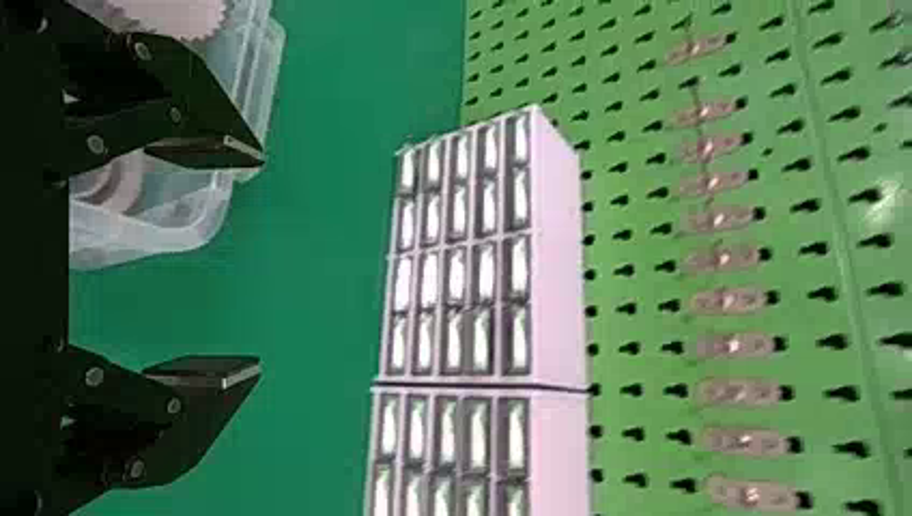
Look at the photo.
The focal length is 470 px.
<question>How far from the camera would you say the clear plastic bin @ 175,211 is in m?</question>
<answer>0.318m</answer>
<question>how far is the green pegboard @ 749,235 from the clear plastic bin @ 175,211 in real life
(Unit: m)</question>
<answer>0.571m</answer>
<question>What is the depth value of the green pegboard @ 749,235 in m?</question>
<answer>0.530m</answer>
